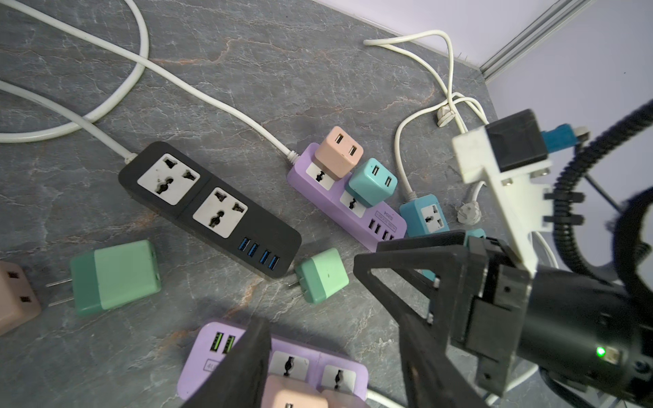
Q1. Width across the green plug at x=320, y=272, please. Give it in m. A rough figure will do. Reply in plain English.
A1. The width across the green plug at x=320, y=272 works out to 0.05 meters.

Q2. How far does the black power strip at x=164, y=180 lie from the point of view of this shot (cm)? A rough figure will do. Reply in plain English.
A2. The camera sees the black power strip at x=164, y=180 at a depth of 20 centimeters.

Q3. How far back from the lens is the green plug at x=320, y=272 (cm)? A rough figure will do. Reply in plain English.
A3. Measured from the camera, the green plug at x=320, y=272 is 24 centimeters away.

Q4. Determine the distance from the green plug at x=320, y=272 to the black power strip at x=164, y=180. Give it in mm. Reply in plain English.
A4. Taking depth into account, the green plug at x=320, y=272 and the black power strip at x=164, y=180 are 163 millimeters apart.

